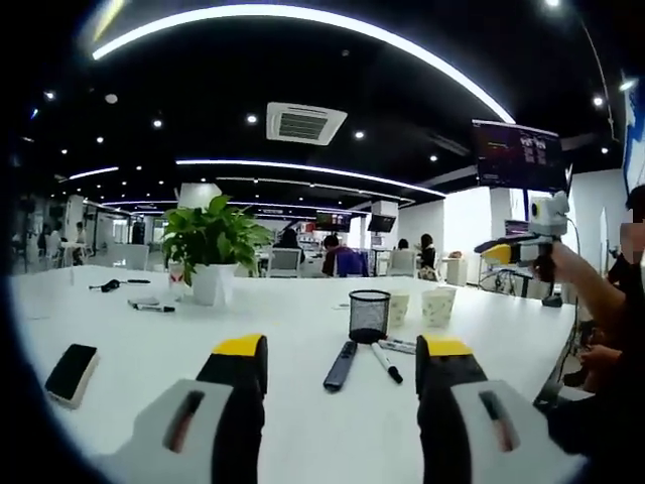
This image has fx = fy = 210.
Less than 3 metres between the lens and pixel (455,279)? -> No.
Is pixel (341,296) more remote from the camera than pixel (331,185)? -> No.
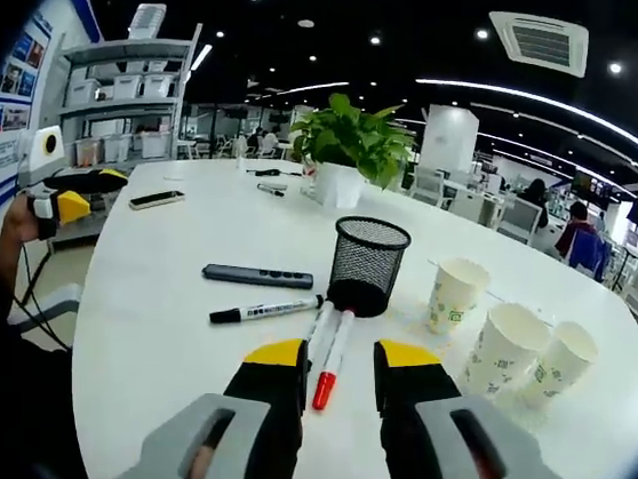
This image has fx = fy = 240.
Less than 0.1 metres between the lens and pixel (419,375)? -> Yes.
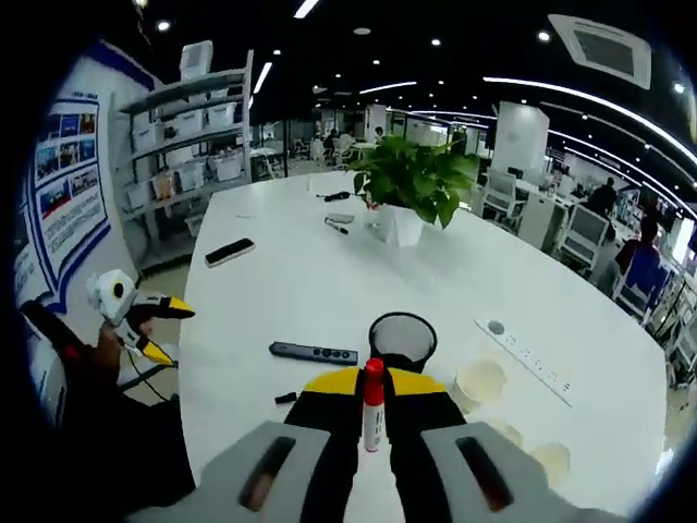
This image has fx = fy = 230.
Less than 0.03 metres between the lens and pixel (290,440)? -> No.
